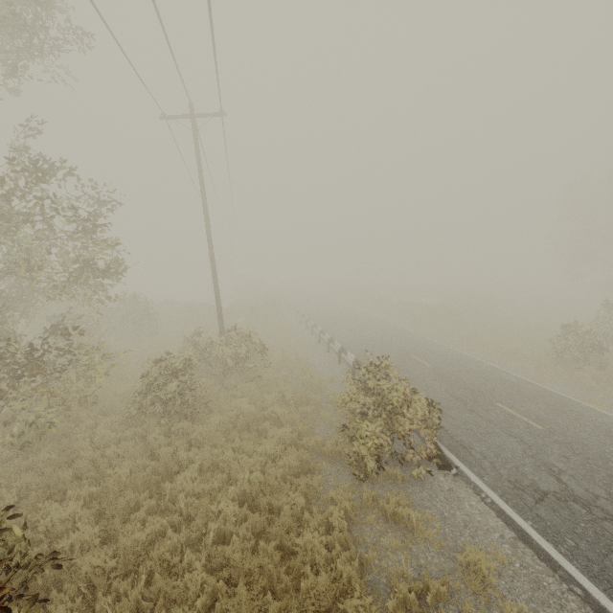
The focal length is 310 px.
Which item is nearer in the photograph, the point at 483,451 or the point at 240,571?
the point at 240,571

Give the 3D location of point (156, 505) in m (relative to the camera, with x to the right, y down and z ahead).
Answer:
(-3.43, 4.55, 7.02)

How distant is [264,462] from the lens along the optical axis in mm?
8242

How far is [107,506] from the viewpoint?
22.0ft

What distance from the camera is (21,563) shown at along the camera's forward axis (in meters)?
3.88

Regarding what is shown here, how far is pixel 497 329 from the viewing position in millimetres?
23922

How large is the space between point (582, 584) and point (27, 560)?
8441mm

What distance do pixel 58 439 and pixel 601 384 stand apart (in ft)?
68.5

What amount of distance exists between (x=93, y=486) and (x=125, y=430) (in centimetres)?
257

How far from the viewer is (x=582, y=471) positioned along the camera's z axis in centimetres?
770

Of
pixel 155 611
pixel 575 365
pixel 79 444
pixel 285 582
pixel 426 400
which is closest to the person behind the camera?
pixel 155 611

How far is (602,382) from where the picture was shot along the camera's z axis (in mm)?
14375

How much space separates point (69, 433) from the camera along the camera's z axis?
9633 millimetres

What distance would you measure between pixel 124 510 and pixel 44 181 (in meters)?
7.63

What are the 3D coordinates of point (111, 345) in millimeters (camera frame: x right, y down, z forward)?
(-11954, 2379, 18797)

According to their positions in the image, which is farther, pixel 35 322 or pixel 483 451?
pixel 35 322

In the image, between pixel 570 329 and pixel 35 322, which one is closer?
pixel 570 329

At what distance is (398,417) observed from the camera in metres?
7.78

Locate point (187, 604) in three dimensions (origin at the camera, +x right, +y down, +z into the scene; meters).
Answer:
(-1.85, 4.62, 4.75)

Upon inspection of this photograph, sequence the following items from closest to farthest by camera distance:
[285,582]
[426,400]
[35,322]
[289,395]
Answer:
1. [285,582]
2. [426,400]
3. [289,395]
4. [35,322]

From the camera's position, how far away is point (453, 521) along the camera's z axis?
6488 mm

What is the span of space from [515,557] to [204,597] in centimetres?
553
